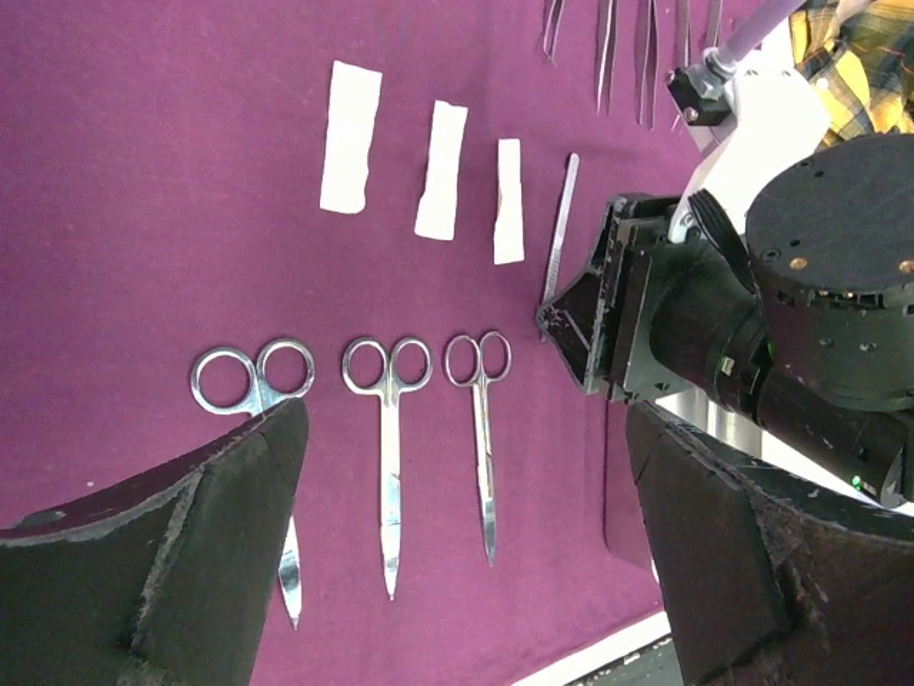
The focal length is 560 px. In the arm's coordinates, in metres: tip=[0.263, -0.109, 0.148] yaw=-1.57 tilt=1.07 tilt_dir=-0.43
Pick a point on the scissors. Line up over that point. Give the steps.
Scissors: at (262, 396)
Spot straight below the gripper: (296, 397)
Gap right in the picture: about -0.016 m
Gap up in the picture: about 0.001 m
Picture right, in the arm's axes = (cos(yaw), sin(yaw)) = (cos(-1.57), sin(-1.57)) = (0.001, -1.000)
Picture up, in the arm's axes = (-sin(yaw), cos(yaw)) = (1.000, 0.001)
Move = gap right * picture right + gap up * picture up = -0.016 * (0.001, -1.000) + 0.001 * (1.000, 0.001) = (0.001, 0.016) m
New position = tip + move = (0.263, -0.109) + (0.001, 0.016) = (0.264, -0.093) m
Length of the move = sqrt(0.001^2 + 0.016^2) = 0.016 m
Lined up before the move (within 0.02 m)? 0.016 < 0.02, so yes
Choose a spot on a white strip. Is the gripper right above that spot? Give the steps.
White strip: at (353, 85)
Spot straight below the gripper: (296, 397)
Gap right in the picture: about 0.022 m
Gap up in the picture: about 0.150 m
Picture right, in the arm's axes = (cos(yaw), sin(yaw)) = (cos(-1.57), sin(-1.57)) = (0.001, -1.000)
Picture up, in the arm's axes = (-sin(yaw), cos(yaw)) = (1.000, 0.001)
Move = gap right * picture right + gap up * picture up = 0.022 * (0.001, -1.000) + 0.150 * (1.000, 0.001) = (0.150, -0.022) m
New position = tip + move = (0.263, -0.109) + (0.150, -0.022) = (0.413, -0.131) m
Length of the move = sqrt(0.150^2 + (-0.022)^2) = 0.152 m
Lined up (within 0.02 m)? 0.152 >= 0.02, so no
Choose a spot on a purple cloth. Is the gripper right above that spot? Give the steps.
Purple cloth: at (166, 236)
Spot straight below the gripper: (296, 397)
Gap right in the picture: about -0.056 m
Gap up in the picture: about 0.066 m
Picture right, in the arm's axes = (cos(yaw), sin(yaw)) = (cos(-1.57), sin(-1.57)) = (0.001, -1.000)
Picture up, in the arm's axes = (-sin(yaw), cos(yaw)) = (1.000, 0.001)
Move = gap right * picture right + gap up * picture up = -0.056 * (0.001, -1.000) + 0.066 * (1.000, 0.001) = (0.066, 0.056) m
New position = tip + move = (0.263, -0.109) + (0.066, 0.056) = (0.329, -0.053) m
Length of the move = sqrt(0.066^2 + 0.056^2) = 0.087 m
Lined up (within 0.02 m)? 0.087 >= 0.02, so no
